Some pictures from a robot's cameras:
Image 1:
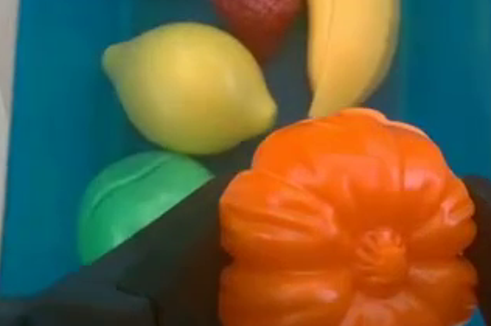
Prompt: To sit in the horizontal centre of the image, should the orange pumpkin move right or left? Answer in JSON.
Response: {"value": "left"}

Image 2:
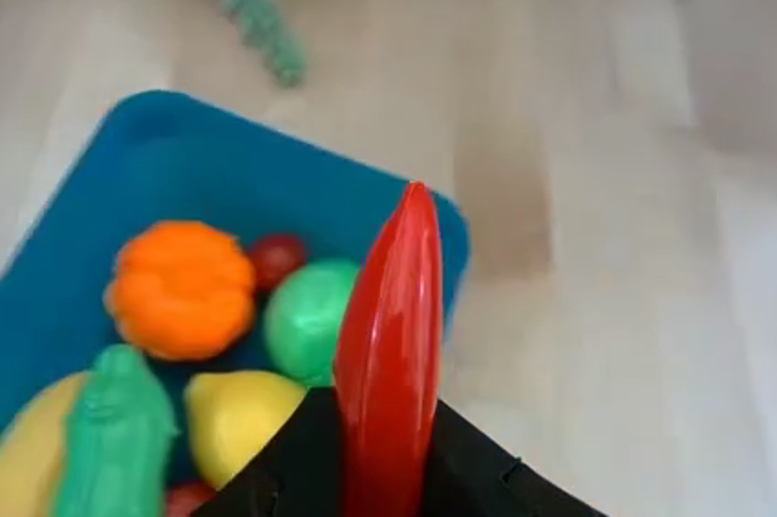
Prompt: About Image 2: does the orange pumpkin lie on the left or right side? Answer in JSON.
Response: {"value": "left"}

